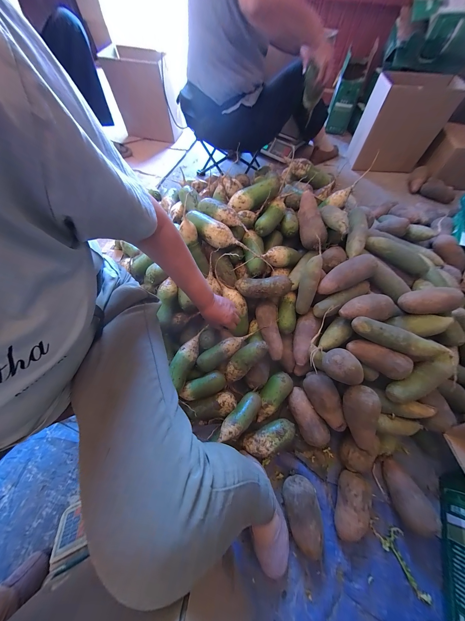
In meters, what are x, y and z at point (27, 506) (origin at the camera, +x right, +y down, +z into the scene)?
(-0.518, 0.495, 0.512)

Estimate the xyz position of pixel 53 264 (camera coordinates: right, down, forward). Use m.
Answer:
(-0.150, -0.039, 0.171)

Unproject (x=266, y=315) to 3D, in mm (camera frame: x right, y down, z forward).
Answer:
(101, 15, 608)

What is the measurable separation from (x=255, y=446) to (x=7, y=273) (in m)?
0.576

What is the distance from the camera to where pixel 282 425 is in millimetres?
538

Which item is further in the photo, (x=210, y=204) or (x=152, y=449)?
(x=210, y=204)

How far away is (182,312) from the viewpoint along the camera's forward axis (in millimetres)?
622

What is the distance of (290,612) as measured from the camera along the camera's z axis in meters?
0.424

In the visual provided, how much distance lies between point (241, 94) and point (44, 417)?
43.30 inches

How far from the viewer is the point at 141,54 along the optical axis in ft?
3.121

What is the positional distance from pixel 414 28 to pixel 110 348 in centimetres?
165.0

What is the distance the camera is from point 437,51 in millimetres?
889

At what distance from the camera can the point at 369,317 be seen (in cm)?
49.7

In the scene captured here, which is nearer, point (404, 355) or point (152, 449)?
point (152, 449)

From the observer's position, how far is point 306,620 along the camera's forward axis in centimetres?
41.8

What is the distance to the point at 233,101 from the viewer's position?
752 millimetres

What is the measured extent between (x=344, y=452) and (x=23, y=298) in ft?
2.224

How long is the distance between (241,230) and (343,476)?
71.7 cm

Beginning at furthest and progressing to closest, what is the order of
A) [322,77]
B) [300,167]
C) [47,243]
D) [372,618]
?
[300,167] → [322,77] → [372,618] → [47,243]

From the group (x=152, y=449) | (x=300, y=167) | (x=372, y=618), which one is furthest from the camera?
(x=300, y=167)

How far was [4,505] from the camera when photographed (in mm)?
508

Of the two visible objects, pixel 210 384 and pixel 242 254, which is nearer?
pixel 210 384

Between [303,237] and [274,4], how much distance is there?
510 mm
